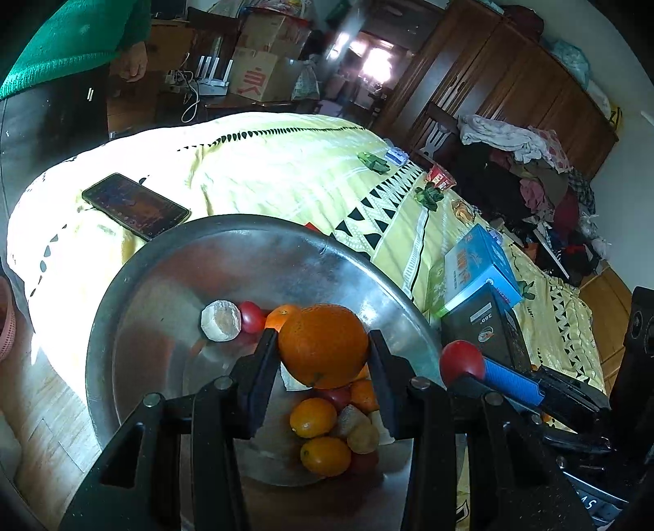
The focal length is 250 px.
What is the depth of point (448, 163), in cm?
151.6
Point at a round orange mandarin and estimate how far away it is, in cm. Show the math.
Location: (324, 346)
Opposite edges: (278, 346), (367, 346)
Size in the image = 367 - 278 = 89 px
Real size: about 3.8 cm
Distance = focal length * real size / size in the image = 250 * 3.8 / 89 = 10.7 cm
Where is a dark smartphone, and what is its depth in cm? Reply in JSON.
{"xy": [136, 205], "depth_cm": 23.8}
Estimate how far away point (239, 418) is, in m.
0.064
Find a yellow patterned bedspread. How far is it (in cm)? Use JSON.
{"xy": [286, 163], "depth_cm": 50.3}
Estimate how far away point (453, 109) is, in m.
1.529
